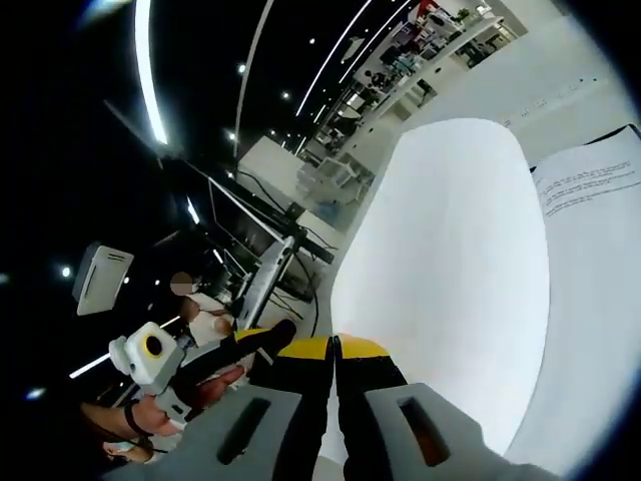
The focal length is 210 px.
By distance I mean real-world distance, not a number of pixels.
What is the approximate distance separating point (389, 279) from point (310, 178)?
3623 millimetres

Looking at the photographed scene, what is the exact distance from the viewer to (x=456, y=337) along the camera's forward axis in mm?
150

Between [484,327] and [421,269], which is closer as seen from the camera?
[484,327]

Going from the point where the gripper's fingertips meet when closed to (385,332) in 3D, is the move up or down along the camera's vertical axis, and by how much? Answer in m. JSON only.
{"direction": "down", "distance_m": 0.046}

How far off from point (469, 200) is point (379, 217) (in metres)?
0.255

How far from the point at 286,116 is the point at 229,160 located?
179.9 centimetres

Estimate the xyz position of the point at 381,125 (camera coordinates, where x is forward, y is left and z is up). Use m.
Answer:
(2.103, -0.604, 1.370)

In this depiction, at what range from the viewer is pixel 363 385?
0.214ft

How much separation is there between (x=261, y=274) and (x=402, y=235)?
1.313ft

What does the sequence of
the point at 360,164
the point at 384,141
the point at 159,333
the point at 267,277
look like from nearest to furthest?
the point at 159,333
the point at 267,277
the point at 384,141
the point at 360,164

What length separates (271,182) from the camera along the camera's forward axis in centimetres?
414.5

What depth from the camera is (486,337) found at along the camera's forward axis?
0.122m

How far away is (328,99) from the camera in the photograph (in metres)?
4.372

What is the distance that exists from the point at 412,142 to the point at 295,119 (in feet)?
16.260

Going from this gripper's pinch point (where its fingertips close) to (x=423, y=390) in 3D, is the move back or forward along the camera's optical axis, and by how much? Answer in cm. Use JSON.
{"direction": "back", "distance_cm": 7.1}

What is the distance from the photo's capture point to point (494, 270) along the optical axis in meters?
0.150

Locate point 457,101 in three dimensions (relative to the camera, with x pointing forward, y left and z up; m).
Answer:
(0.432, -0.382, 0.426)

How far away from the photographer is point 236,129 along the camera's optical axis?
333.5 centimetres

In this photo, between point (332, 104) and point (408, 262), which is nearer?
point (408, 262)

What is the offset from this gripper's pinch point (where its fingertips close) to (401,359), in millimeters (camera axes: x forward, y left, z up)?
(64, -72, -58)

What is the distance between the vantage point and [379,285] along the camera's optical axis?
1.047ft

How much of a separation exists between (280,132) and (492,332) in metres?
5.518

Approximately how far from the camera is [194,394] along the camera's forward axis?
173 millimetres

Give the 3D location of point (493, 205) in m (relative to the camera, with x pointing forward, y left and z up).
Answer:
(0.186, -0.189, 0.045)

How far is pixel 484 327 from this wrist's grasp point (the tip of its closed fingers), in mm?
124

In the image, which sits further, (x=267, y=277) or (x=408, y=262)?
(x=267, y=277)

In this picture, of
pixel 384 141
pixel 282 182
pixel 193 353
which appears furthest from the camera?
pixel 282 182
